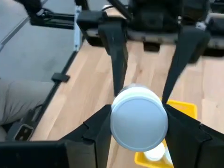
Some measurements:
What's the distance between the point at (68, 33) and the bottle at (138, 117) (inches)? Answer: 77.9
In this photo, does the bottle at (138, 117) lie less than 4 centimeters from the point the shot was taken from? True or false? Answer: False.
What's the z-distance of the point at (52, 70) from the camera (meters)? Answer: 1.598
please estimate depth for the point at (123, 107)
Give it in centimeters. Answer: 9.1
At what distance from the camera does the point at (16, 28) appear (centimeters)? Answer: 210.1
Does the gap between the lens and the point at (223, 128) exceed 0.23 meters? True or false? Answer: True.
